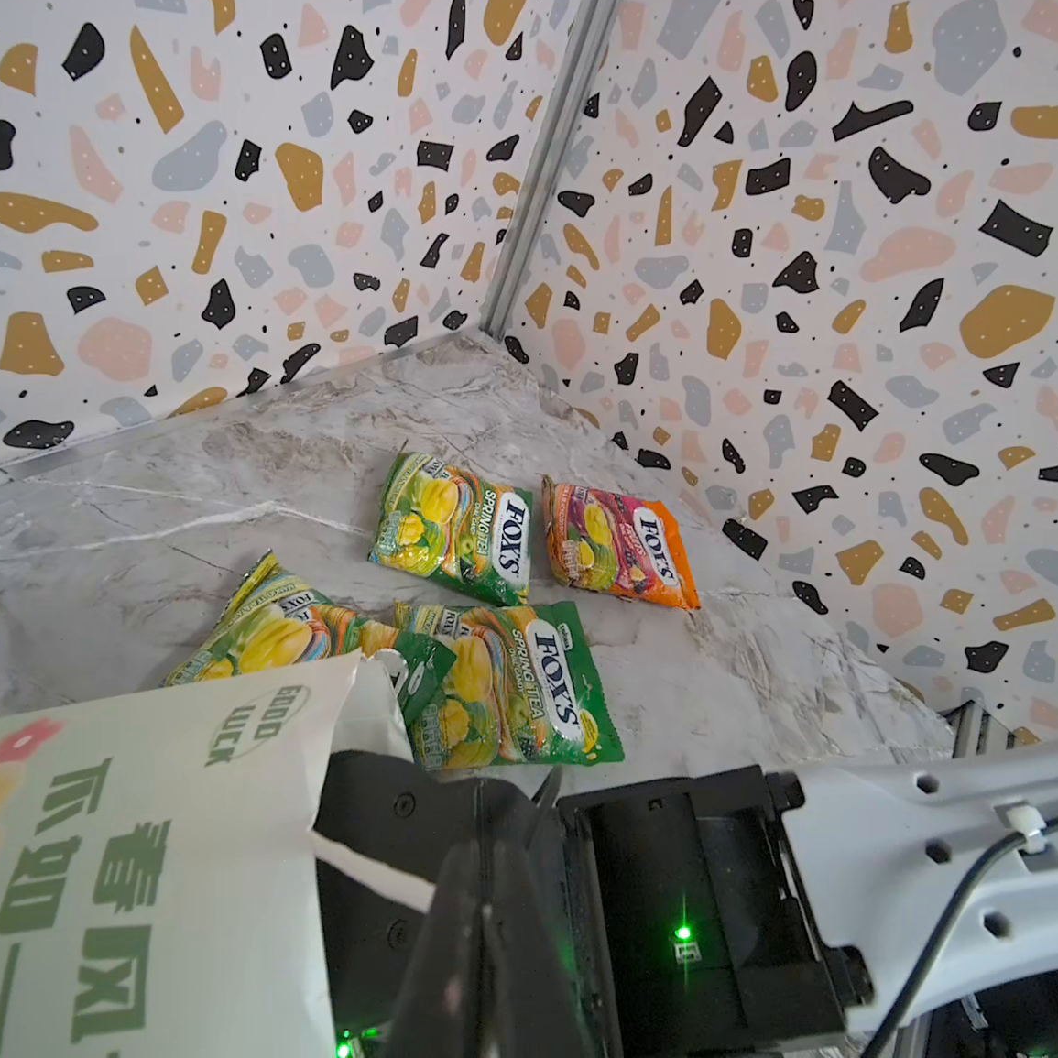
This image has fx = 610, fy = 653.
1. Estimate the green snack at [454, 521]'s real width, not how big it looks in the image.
5 in
